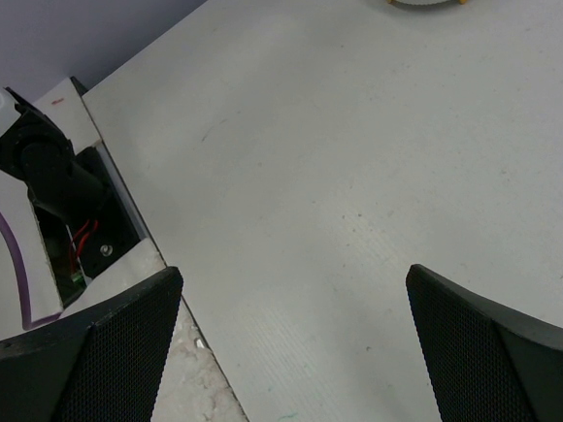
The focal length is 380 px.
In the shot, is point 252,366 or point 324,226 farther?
point 324,226

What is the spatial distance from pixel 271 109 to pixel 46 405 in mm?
429

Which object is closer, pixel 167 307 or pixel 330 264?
pixel 167 307

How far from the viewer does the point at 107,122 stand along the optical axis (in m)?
0.57

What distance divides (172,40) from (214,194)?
1.067ft

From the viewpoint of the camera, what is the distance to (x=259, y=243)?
1.265ft

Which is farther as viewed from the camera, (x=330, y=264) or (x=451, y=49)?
(x=451, y=49)

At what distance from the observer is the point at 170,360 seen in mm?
354

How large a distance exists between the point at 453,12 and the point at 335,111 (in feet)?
0.61

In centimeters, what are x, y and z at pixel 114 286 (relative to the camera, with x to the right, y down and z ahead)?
(-18.0, 8.2, 41.6)

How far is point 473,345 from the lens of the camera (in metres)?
0.09

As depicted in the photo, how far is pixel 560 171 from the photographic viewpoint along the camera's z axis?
31.4 cm

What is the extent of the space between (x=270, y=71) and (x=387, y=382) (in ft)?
1.29

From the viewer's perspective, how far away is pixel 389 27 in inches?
18.22

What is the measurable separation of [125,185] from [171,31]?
0.29 m

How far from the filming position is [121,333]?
3.91 inches

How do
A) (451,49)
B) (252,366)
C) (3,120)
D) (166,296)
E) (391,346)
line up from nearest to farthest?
(166,296)
(391,346)
(252,366)
(3,120)
(451,49)

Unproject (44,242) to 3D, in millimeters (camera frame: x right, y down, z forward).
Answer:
(-302, 40, 494)

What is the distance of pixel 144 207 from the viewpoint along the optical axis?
0.47 meters

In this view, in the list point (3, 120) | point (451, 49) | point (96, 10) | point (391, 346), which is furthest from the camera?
point (96, 10)

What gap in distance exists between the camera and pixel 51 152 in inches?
15.39

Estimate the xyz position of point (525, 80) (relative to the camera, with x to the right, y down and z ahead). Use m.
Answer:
(0.241, -0.129, 0.365)

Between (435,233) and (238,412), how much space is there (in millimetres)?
226
